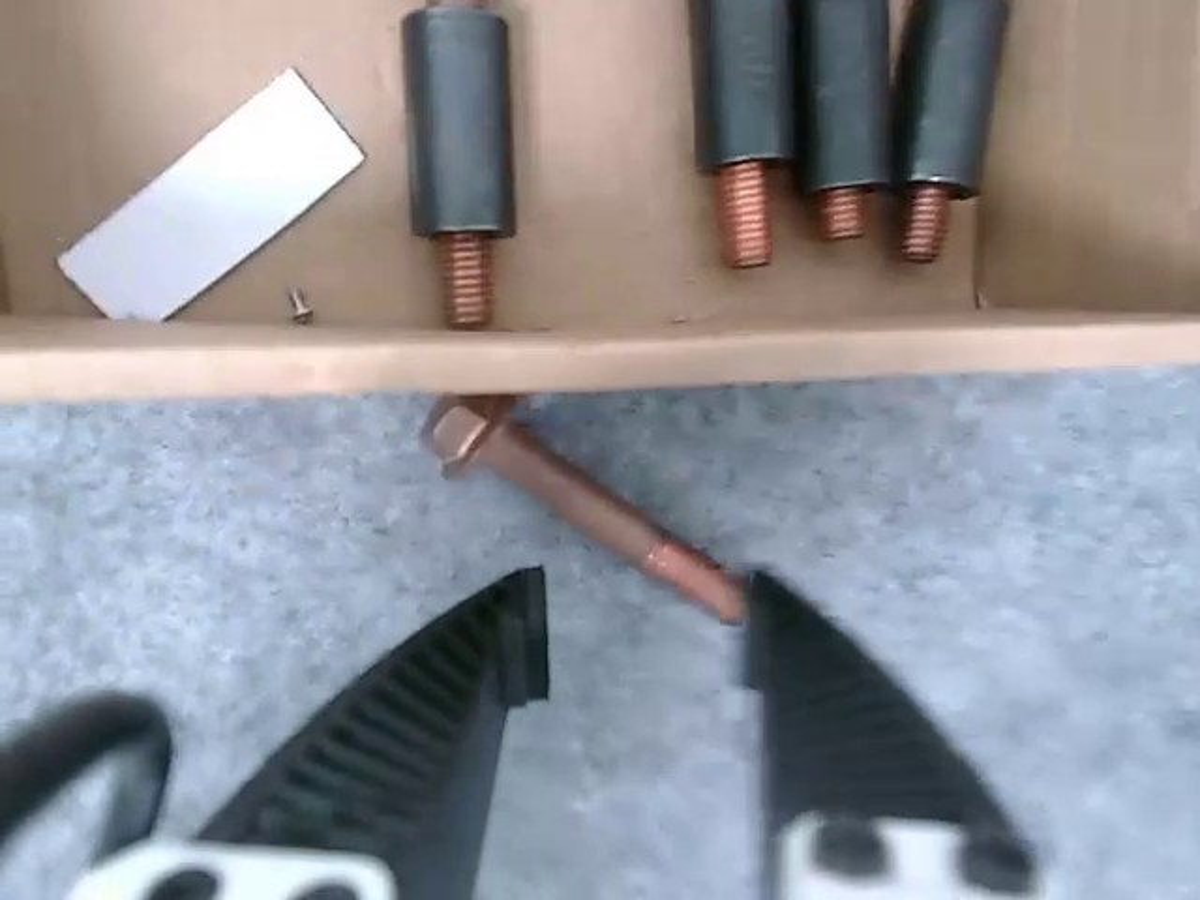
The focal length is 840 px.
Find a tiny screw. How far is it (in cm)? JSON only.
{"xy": [302, 302], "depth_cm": 14.8}
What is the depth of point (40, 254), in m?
0.14
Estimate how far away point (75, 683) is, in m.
0.15
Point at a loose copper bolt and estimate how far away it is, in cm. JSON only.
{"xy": [584, 509], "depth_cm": 15.7}
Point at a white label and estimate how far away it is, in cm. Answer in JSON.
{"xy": [212, 194], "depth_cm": 14.2}
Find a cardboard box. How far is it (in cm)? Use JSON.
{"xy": [600, 355], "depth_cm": 9.6}
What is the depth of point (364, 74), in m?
0.15
